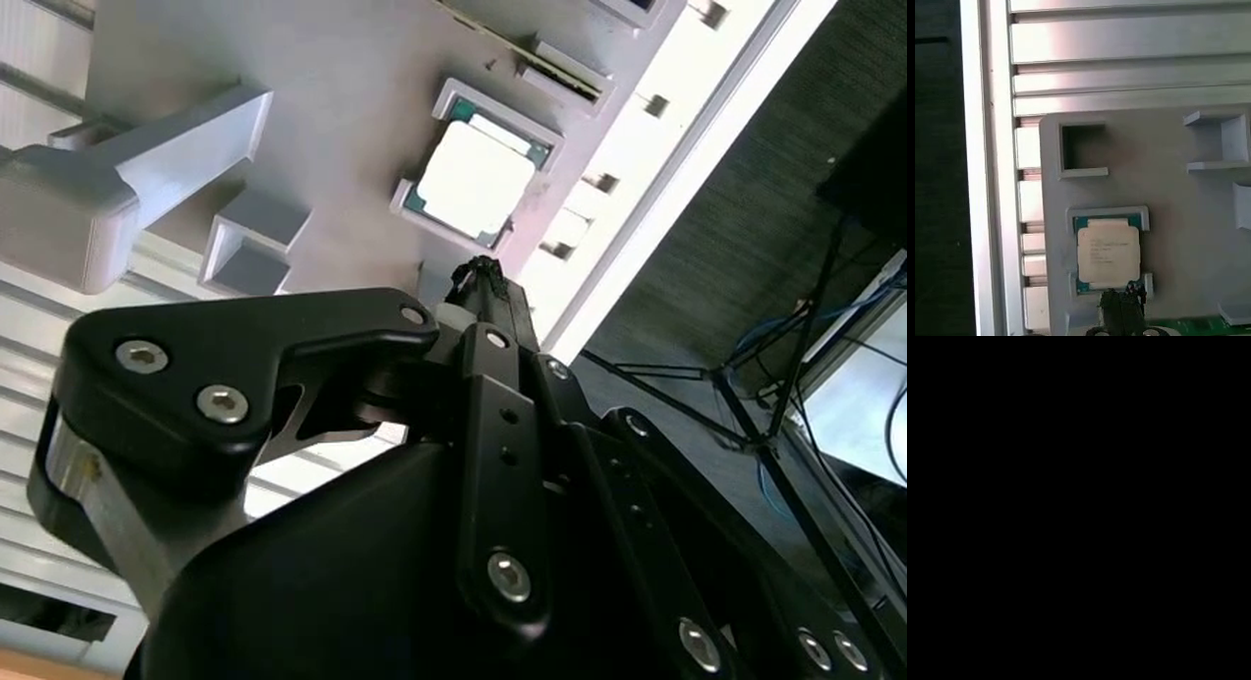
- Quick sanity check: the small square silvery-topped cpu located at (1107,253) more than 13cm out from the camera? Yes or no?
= yes
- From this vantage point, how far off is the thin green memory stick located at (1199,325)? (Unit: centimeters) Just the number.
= 27.3
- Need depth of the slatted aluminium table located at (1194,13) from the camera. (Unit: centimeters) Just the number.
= 29.3
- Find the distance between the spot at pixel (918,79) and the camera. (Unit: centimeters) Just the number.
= 114.4
